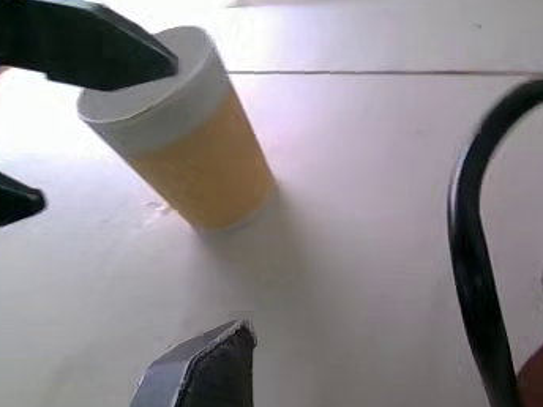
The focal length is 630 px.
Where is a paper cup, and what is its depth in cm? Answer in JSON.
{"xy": [182, 128], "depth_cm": 27.9}
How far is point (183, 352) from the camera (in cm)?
8.7
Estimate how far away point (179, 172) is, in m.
0.297
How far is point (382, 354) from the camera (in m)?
0.244
